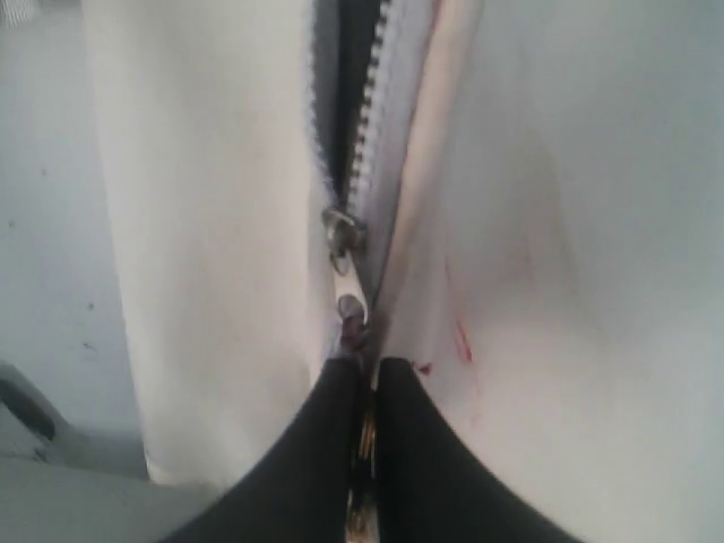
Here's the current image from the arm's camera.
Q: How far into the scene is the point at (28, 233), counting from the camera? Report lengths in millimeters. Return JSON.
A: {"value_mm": 182}
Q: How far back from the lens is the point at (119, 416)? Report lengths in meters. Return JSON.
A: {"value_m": 0.20}
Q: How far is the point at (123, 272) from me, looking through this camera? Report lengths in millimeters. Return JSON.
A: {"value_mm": 189}
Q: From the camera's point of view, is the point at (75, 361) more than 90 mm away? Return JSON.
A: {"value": true}
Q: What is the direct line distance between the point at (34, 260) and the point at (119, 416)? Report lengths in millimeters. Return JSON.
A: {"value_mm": 61}
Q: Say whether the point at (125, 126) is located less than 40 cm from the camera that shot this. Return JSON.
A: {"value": true}
